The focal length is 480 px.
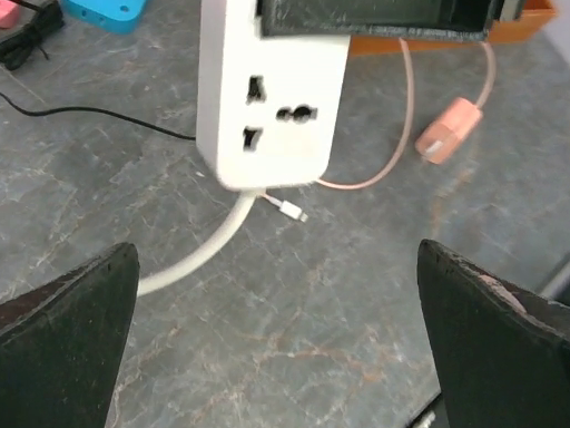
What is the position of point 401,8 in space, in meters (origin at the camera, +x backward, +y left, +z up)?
(-0.167, -0.041, 0.073)

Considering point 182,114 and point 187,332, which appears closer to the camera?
point 187,332

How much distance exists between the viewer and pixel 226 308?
1.042ft

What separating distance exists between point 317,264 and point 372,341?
67mm

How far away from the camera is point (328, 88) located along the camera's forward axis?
0.591 ft

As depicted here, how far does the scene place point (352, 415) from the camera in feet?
1.071

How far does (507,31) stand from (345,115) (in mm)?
231

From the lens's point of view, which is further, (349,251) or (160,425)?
(349,251)

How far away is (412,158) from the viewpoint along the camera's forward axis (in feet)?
1.370

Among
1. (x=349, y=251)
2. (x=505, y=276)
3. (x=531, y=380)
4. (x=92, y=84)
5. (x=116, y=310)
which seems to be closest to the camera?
(x=531, y=380)

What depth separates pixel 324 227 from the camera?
0.364m

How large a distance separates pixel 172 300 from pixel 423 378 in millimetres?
191

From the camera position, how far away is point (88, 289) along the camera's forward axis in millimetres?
111

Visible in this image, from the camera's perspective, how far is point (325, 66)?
0.174 m

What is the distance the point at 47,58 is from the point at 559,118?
1.633 ft

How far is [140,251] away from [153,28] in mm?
175

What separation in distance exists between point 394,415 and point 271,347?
0.101 meters

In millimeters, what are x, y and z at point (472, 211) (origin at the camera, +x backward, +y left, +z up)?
(-425, -165, 3)

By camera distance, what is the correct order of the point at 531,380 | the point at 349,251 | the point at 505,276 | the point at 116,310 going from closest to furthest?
the point at 531,380
the point at 116,310
the point at 349,251
the point at 505,276

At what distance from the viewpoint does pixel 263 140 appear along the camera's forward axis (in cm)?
18.2

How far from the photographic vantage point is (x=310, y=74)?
0.174m

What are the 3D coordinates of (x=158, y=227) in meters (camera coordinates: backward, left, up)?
(-0.317, 0.083, -0.009)

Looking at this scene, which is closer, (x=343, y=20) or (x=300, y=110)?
(x=343, y=20)
